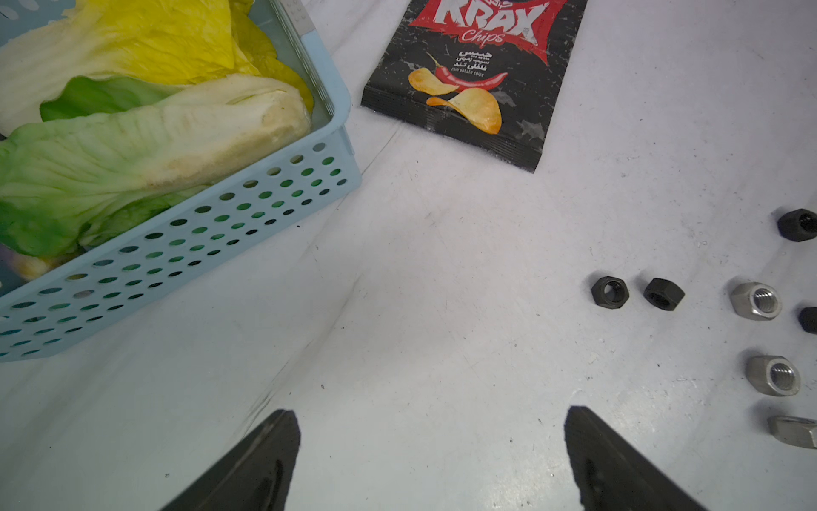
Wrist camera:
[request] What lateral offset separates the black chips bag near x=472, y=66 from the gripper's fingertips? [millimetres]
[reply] right: 47 millimetres
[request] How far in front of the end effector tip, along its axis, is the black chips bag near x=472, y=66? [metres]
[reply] 0.226 metres
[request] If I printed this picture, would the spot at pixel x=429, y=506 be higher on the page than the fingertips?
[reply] no
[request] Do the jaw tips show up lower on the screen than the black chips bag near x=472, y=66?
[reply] yes
